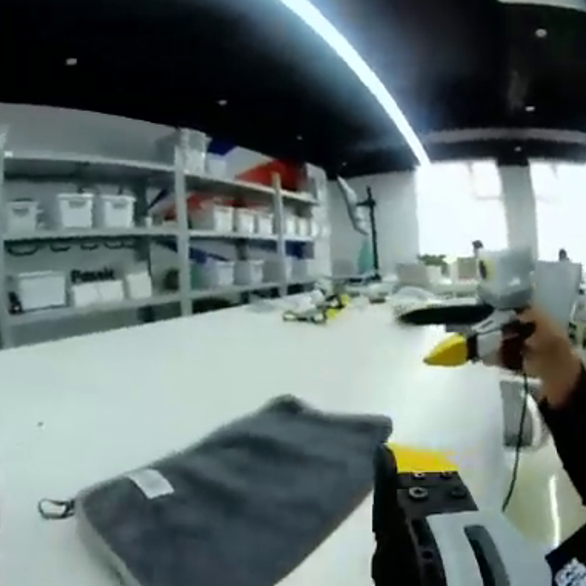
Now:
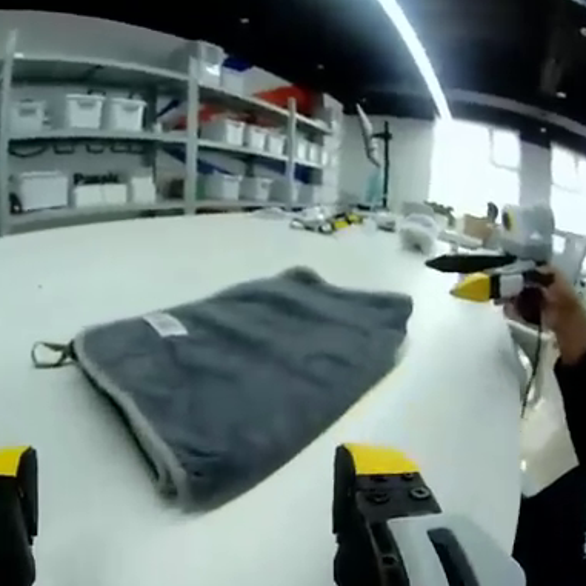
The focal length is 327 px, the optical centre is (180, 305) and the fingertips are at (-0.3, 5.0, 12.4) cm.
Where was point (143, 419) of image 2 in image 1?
[133, 579]
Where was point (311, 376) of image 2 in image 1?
[283, 525]
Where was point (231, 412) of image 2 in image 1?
[207, 571]
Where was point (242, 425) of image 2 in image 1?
[215, 581]
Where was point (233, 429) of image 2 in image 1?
out of view
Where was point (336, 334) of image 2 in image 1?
[312, 472]
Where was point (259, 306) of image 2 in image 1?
[240, 452]
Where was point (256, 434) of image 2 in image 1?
out of view
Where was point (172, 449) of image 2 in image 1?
out of view
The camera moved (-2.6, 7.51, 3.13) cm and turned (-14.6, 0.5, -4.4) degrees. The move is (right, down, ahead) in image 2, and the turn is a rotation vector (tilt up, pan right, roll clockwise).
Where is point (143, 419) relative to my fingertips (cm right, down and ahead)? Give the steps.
Same point in image 1: (133, 579)
Lens distortion: too large to triangulate
Depth ≈ 17.1 cm
Right of the camera ≈ -2.0 cm
Down from the camera ≈ 6.2 cm
Offset = (right, down, depth) − fingertips = (-2.0, 6.2, 17.1) − (-0.3, 5.0, 12.4) = (-1.7, 1.2, 4.7) cm
Between the fingers? no
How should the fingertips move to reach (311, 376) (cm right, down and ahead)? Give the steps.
Same point in image 1: (283, 525)
Lens distortion: too large to triangulate
Depth ≈ 22.2 cm
Right of the camera ≈ 9.6 cm
Down from the camera ≈ 5.2 cm
Offset = (right, down, depth) − fingertips = (9.6, 5.2, 22.2) − (-0.3, 5.0, 12.4) = (9.9, 0.2, 9.8) cm
Between the fingers? no
